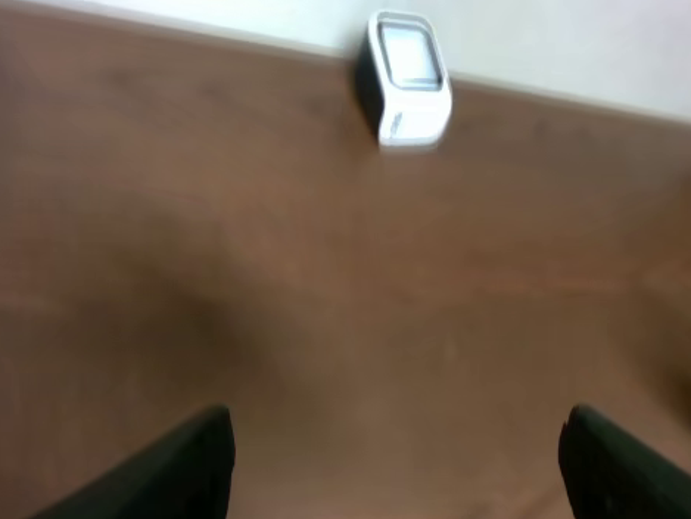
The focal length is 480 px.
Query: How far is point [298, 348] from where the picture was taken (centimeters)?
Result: 38.4 cm.
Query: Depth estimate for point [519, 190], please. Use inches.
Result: 22.3 in.
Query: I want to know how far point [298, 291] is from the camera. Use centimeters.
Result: 41.2 cm.
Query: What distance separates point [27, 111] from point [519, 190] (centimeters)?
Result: 50.2 cm.
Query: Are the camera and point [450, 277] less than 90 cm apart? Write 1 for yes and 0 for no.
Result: 1
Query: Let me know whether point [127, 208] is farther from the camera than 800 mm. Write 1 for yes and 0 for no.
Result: 0
